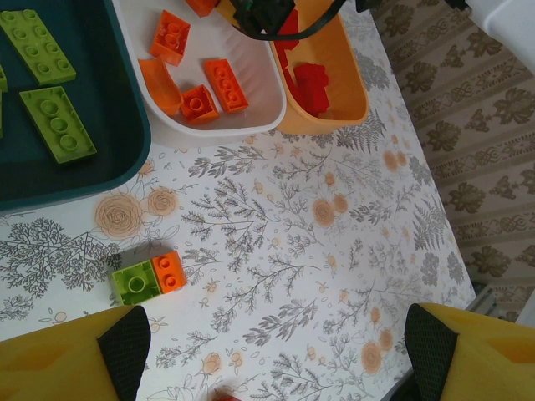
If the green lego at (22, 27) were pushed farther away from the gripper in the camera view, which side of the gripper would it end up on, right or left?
Left.
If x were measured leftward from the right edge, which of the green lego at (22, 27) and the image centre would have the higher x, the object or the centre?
The object.
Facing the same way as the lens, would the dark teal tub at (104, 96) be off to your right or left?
Left.
